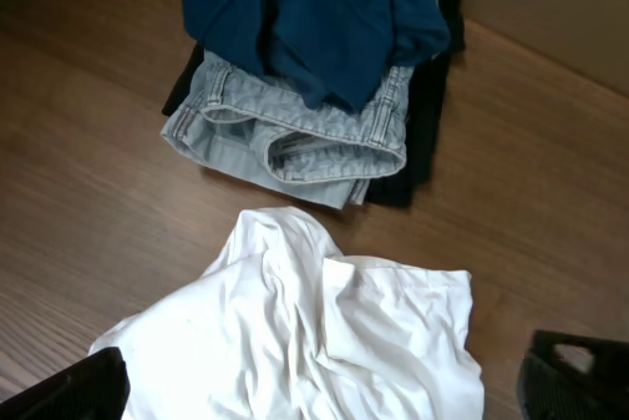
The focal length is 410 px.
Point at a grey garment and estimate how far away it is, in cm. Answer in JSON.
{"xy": [243, 126], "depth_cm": 38.5}
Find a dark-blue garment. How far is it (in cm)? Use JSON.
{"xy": [320, 42], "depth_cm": 34.5}
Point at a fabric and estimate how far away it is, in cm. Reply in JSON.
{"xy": [298, 353], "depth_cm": 35.9}
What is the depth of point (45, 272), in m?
0.399
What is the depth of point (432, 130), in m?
0.444
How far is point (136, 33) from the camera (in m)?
0.455
